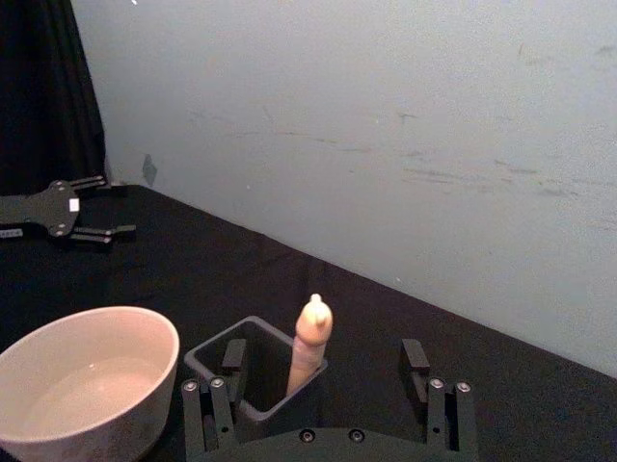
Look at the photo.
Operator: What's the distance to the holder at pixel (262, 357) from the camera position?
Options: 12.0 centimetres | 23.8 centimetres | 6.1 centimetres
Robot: 23.8 centimetres
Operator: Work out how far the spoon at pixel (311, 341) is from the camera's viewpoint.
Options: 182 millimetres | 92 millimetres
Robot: 182 millimetres
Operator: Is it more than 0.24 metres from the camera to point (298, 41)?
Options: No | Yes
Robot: Yes
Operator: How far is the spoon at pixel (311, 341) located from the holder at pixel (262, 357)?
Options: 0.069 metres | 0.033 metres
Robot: 0.069 metres
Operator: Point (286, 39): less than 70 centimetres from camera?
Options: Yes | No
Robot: Yes
